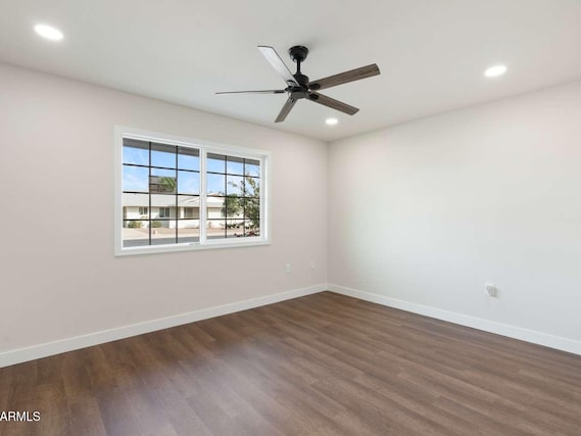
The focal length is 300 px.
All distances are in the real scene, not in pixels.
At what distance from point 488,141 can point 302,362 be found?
315cm

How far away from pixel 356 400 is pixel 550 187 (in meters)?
2.83

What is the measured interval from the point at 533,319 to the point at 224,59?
3967 millimetres

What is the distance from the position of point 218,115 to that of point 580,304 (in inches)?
176

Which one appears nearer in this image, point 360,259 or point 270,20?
point 270,20

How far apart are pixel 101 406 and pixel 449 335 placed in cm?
329

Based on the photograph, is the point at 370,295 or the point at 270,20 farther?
the point at 370,295

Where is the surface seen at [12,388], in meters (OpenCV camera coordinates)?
(-2.11, 1.29, 2.31)

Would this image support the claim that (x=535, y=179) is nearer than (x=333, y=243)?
Yes

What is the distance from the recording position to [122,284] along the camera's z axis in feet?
10.7

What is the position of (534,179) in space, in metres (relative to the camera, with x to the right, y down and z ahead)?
(2.54, -0.40, 3.10)

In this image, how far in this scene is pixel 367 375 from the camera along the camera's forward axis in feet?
8.13

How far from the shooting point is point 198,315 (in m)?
3.77

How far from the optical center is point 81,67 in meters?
2.73

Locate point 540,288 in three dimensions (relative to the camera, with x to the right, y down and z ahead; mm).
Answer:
(2582, 727, 3067)

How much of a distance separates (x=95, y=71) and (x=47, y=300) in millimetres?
2174

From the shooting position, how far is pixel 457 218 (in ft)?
12.1

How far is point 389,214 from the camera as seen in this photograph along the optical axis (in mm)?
4423

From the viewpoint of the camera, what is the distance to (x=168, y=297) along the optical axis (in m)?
3.57

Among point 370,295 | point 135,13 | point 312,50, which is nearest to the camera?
point 135,13

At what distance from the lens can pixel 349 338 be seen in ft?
10.6

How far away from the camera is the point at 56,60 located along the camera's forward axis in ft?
8.56

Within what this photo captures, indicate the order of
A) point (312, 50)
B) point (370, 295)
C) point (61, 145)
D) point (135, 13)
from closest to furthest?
1. point (135, 13)
2. point (312, 50)
3. point (61, 145)
4. point (370, 295)
